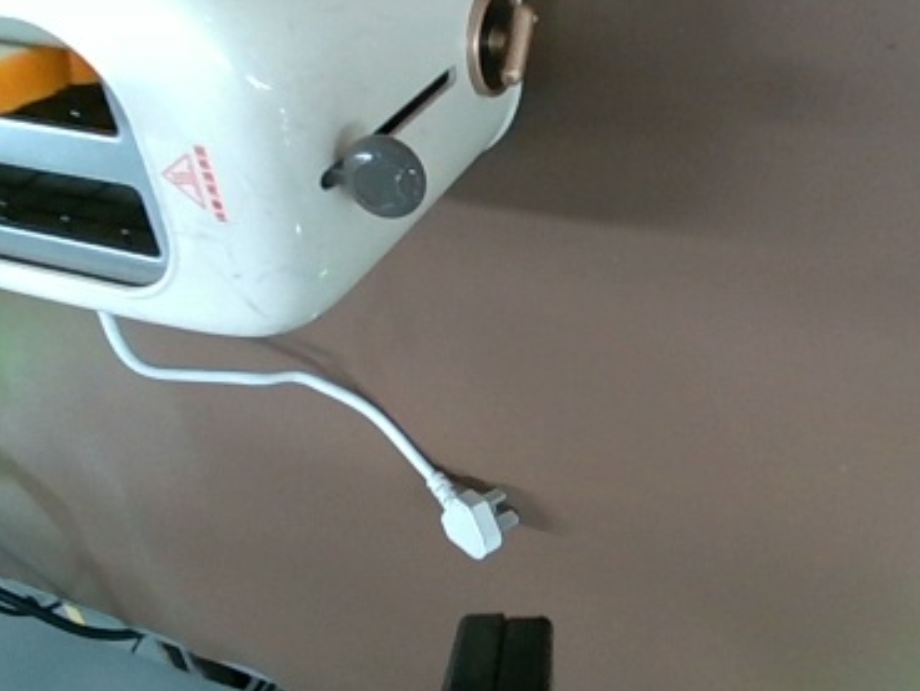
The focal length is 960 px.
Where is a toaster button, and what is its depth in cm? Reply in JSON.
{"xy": [380, 175], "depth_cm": 25.9}
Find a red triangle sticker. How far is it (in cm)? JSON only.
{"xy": [198, 175], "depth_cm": 26.1}
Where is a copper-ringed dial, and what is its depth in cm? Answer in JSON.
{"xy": [499, 38], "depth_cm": 34.0}
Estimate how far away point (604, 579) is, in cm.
57.4
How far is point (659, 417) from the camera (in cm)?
47.9
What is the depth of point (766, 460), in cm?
47.1
